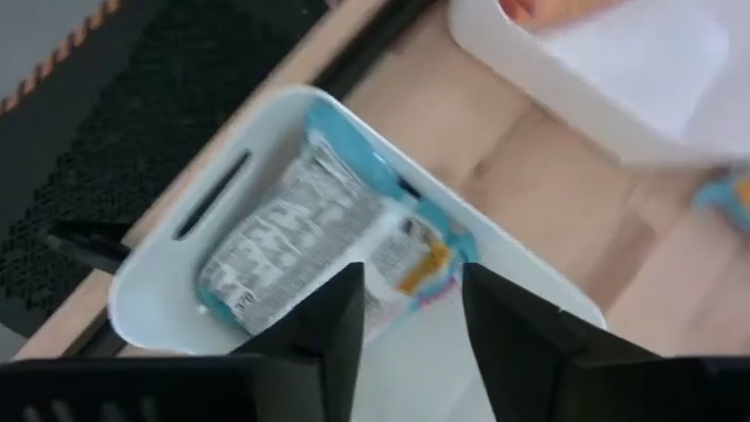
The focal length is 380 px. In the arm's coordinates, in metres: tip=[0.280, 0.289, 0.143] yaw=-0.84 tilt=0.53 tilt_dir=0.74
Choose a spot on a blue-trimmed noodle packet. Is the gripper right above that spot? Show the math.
Blue-trimmed noodle packet: pixel (322, 235)
Where the gripper would land: (401, 283)
Gap right in the picture ≈ -0.039 m
Gap up in the picture ≈ 0.024 m
Picture right, in the arm's axes = (cos(yaw), sin(yaw)) = (cos(-0.84), sin(-0.84)) = (0.667, -0.745)
Picture up, in the arm's axes = (-sin(yaw), cos(yaw)) = (0.745, 0.667)
Move = gap right · picture right + gap up · picture up = -0.039 · (0.667, -0.745) + 0.024 · (0.745, 0.667) = (-0.008, 0.045) m
New position = tip + move = (0.280, 0.289) + (-0.008, 0.045) = (0.272, 0.334) m
Length of the move = √((-0.008)² + 0.045²) = 0.046 m
Lined up (within 0.02 m)? 0.046 ≥ 0.02, so no
